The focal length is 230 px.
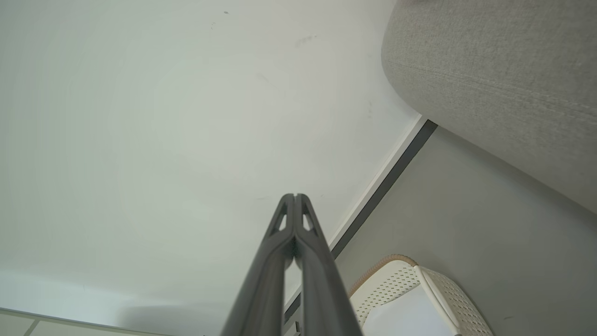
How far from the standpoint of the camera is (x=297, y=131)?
23.36 inches

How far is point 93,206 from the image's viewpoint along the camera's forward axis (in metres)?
0.64

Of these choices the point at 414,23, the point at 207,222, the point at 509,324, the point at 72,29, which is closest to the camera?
the point at 414,23

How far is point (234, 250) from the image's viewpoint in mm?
802

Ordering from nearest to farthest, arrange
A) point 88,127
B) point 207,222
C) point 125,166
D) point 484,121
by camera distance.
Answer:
point 484,121, point 88,127, point 125,166, point 207,222

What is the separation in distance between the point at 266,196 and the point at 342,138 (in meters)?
0.28

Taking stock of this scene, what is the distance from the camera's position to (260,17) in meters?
0.45

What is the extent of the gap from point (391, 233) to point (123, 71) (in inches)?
31.05

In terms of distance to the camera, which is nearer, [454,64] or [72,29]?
[454,64]

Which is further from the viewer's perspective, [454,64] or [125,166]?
[125,166]

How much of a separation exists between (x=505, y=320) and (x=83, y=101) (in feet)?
3.15

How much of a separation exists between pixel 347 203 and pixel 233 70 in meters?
0.51

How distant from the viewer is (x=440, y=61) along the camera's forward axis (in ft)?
0.80

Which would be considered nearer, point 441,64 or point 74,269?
point 441,64

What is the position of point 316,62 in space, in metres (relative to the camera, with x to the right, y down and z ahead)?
(0.044, -0.278, 0.510)

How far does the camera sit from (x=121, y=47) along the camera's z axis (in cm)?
45.0

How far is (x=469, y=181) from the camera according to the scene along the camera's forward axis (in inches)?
19.90

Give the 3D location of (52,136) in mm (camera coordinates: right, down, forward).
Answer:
(-596, -117, 522)

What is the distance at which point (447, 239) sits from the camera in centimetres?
51.4

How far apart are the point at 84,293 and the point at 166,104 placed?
86.3cm

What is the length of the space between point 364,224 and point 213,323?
847 millimetres

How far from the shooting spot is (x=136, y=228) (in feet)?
2.30

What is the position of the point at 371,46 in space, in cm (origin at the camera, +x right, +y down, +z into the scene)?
(16.8, -31.3, 50.5)
